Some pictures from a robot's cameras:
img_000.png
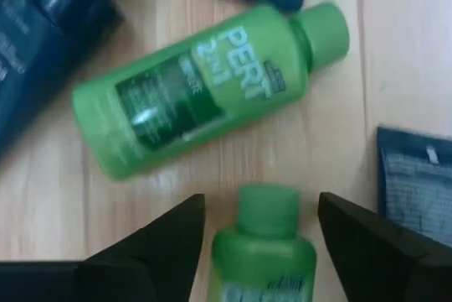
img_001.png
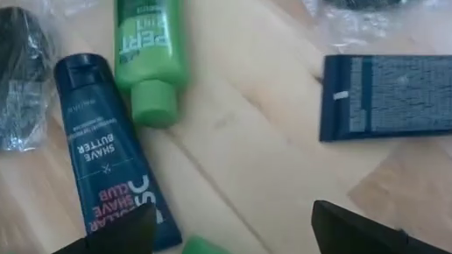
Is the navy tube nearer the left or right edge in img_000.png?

right

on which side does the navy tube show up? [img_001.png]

left

